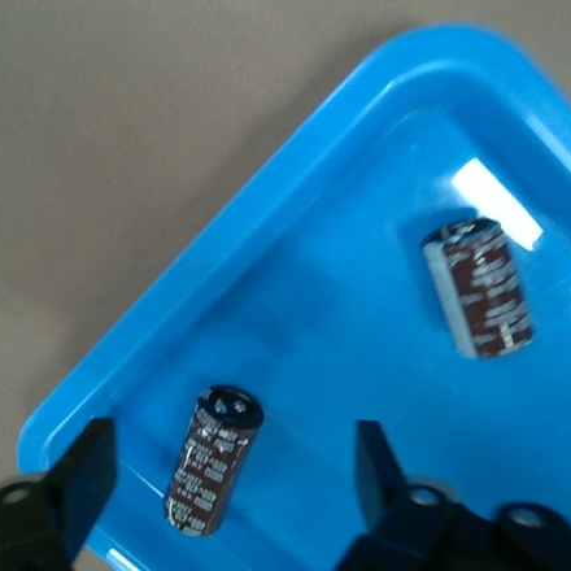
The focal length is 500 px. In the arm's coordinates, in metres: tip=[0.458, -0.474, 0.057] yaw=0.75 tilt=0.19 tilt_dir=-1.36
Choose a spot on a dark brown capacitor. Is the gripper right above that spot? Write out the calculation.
Dark brown capacitor: pixel (226, 421)
Where the gripper would land: (256, 371)
Gap right in the image ≈ -0.010 m
Gap up in the image ≈ -0.012 m
Image right, in the arm's axes = (cos(yaw), sin(yaw)) = (cos(0.75), sin(0.75)) = (0.732, 0.682)
Image up, in the arm's axes = (-sin(yaw), cos(yaw)) = (-0.682, 0.732)
Move = gap right × image right + gap up × image up = -0.010 × (0.732, 0.682) + (-0.012) × (-0.682, 0.732) = (0.001, -0.016) m
New position = tip + move = (0.458, -0.474) + (0.001, -0.016) = (0.459, -0.490) m
Length of the move = √(0.001² + (-0.016)²) = 0.016 m
Lined up (within 0.02 m)? 0.016 < 0.02, so yes
